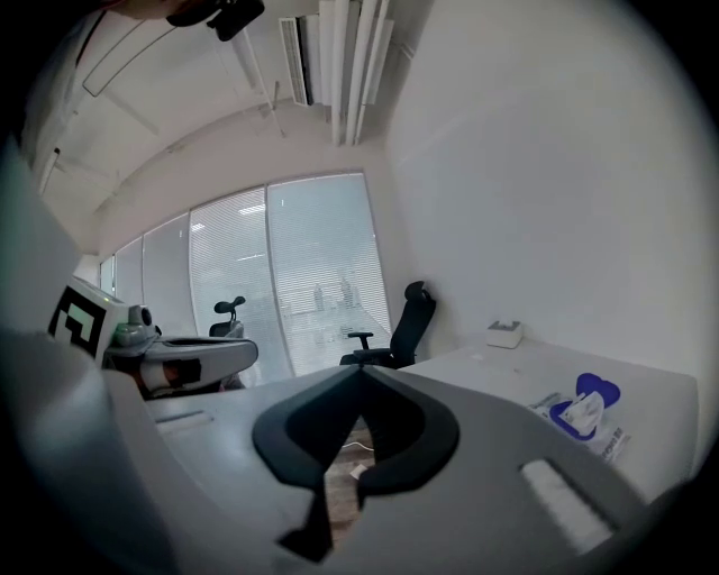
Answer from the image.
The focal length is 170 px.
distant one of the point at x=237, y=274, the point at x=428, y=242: point at x=237, y=274
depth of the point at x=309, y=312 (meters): 1.55
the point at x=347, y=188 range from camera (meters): 1.62
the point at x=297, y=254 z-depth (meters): 1.55
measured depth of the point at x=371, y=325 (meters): 1.61
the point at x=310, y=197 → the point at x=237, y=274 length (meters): 1.08
